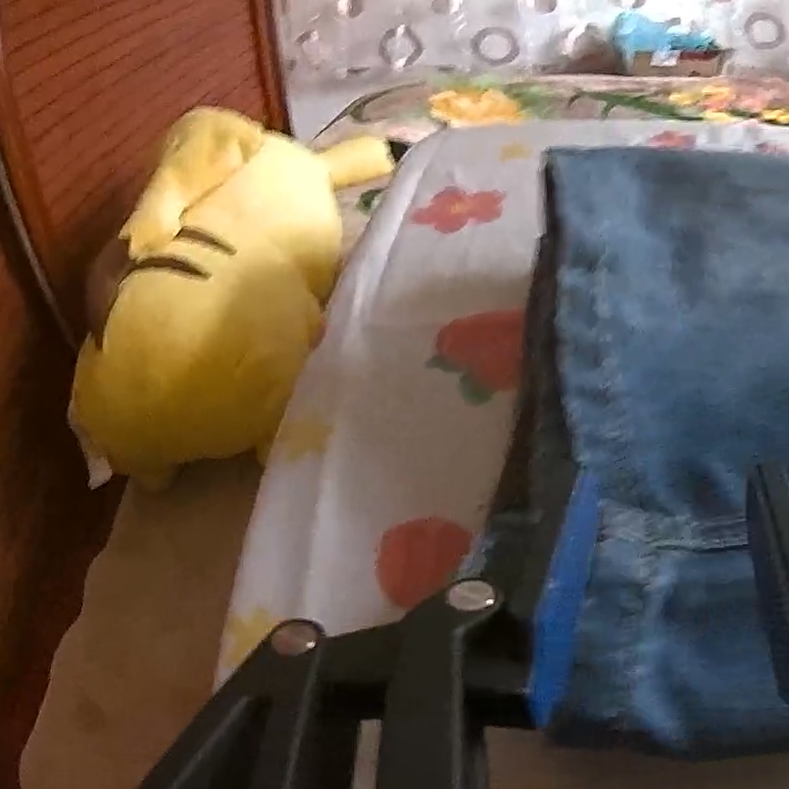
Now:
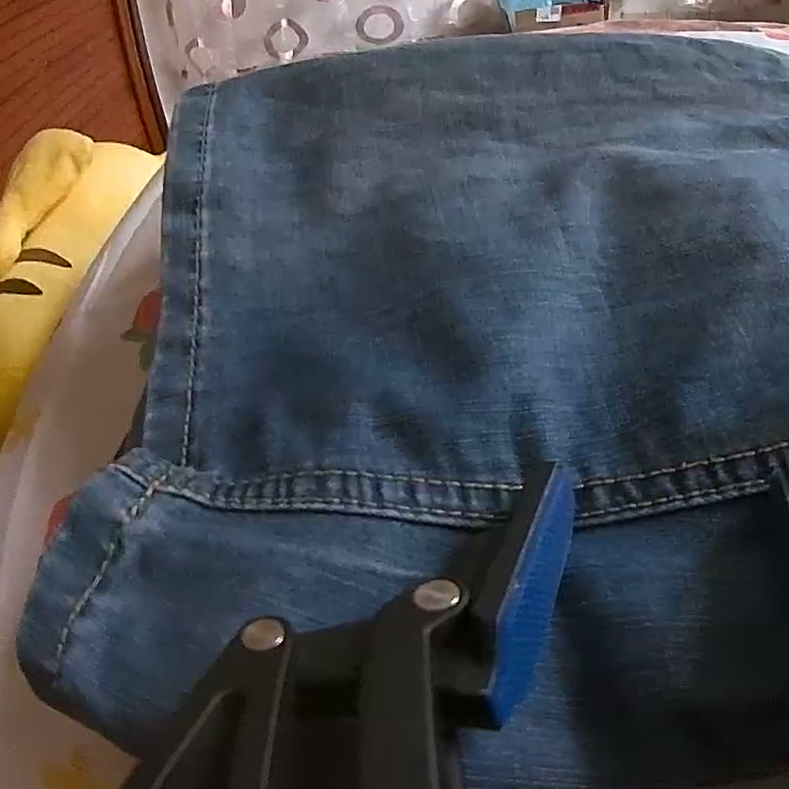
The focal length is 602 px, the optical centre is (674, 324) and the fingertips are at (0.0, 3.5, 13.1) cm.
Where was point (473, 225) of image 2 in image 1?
out of view
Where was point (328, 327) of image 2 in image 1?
[731, 394]
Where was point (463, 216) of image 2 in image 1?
out of view
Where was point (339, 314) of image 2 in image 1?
[736, 383]
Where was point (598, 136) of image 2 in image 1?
out of view
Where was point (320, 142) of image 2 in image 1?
[691, 230]
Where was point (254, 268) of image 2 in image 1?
[648, 331]
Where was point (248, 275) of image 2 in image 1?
[644, 337]
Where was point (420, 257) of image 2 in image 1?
out of view
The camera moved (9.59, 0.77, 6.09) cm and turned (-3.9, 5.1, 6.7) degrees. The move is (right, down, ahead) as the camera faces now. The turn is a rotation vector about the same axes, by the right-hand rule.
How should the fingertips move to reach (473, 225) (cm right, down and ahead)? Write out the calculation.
Match in image 1: out of view, so can't triangulate
Estimated depth ≈ 16.2 cm
Right of the camera ≈ -5.7 cm
Down from the camera ≈ -2.8 cm
Offset = (right, down, depth) - fingertips = (-5.7, -2.8, 16.2) - (0.0, 3.5, 13.1) = (-5.7, -6.3, 3.1) cm
Between the fingers? no
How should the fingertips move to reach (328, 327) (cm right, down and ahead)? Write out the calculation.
Match in image 1: (731, 394)
Lens distortion: too large to triangulate
Estimated depth ≈ 13.6 cm
Right of the camera ≈ -8.9 cm
Down from the camera ≈ 0.1 cm
Offset = (right, down, depth) - fingertips = (-8.9, 0.1, 13.6) - (0.0, 3.5, 13.1) = (-8.9, -3.4, 0.5) cm
Between the fingers? no
